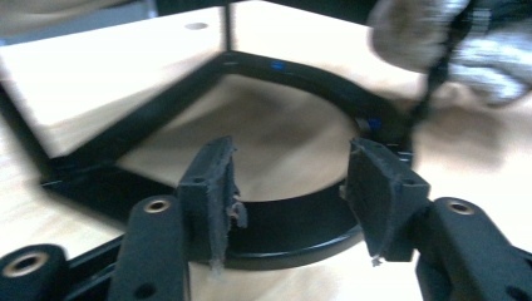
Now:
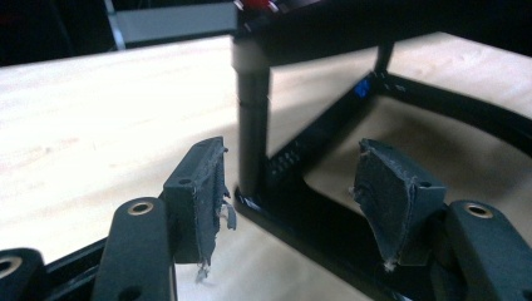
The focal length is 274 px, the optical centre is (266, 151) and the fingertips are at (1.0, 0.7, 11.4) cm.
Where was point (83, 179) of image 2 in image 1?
out of view
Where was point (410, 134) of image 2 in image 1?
[243, 105]
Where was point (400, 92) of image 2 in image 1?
[248, 68]
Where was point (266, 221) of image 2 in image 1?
[71, 200]
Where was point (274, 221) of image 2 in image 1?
[79, 200]
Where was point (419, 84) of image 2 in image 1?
[268, 60]
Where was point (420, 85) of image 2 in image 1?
[269, 61]
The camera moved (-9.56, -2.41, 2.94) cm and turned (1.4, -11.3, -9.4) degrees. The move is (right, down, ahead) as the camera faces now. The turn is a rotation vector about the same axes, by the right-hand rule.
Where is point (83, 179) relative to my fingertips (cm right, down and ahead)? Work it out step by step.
Same point in image 1: out of view, so can't triangulate
Depth by eye ≈ 19.2 cm
Right of the camera ≈ -13.0 cm
Down from the camera ≈ 2.1 cm
Offset = (right, down, depth) - fingertips = (-13.0, 2.1, 19.2) - (1.0, 0.7, 11.4) = (-14.0, 1.4, 7.8) cm
Between the fingers? no
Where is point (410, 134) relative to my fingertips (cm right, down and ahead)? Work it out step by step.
Same point in image 1: (243, 105)
Lens distortion: small
With the camera's turn undone = (243, 105) rotated by (-1.4, 11.3, 9.4) degrees = (304, 113)
Parallax in x = 304 - 410 = -106 px
Pixels from centre = 304 - 266 = 38 px
Depth = (focal length × move right - pixels from centre × move ahead) / parallax = (274 × (-9.56) - 38 × 2.94) / (-106) = (-2619.44 - 111.72) / (-106) = -2731.16 / (-106) = 25.8 cm
Right of the camera ≈ 13.7 cm
Down from the camera ≈ -1.5 cm
Offset = (right, down, depth) - fingertips = (13.7, -1.5, 25.8) - (1.0, 0.7, 11.4) = (12.7, -2.2, 14.4) cm
Between the fingers? no
